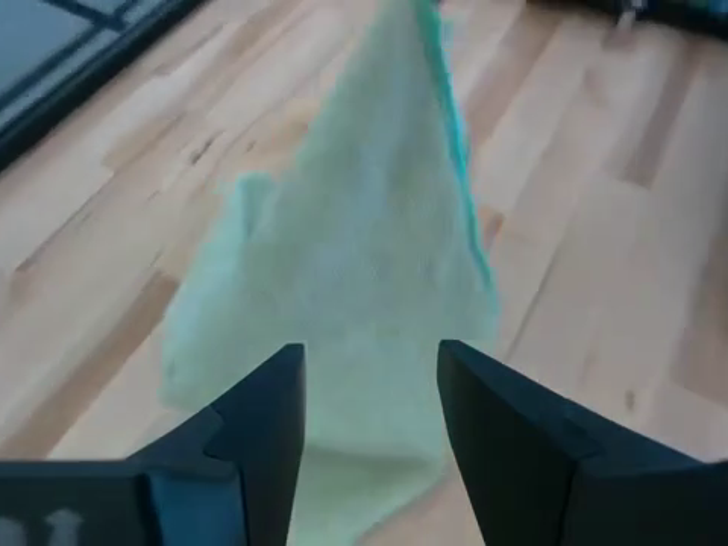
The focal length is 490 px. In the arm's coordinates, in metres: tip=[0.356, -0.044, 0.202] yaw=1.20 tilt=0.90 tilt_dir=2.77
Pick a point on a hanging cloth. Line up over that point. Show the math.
Hanging cloth: pixel (351, 258)
Where the gripper would land: (347, 498)
Gap right in the picture ≈ 0.008 m
Gap up in the picture ≈ 0.165 m
Picture right, in the arm's axes = (cos(yaw), sin(yaw)) = (cos(1.20), sin(1.20)) = (0.362, 0.932)
Picture up, in the arm's axes = (-sin(yaw), cos(yaw)) = (-0.932, 0.362)
Move = gap right × picture right + gap up × picture up = 0.008 × (0.362, 0.932) + 0.165 × (-0.932, 0.362) = (-0.151, 0.067) m
Target = tip + move = (0.356, -0.044) + (-0.151, 0.067) = (0.205, 0.023) m
Distance to move = √((-0.151)² + 0.067²) = 0.165 m
Already lined up (within 0.02 m)? 0.165 ≥ 0.02, so no
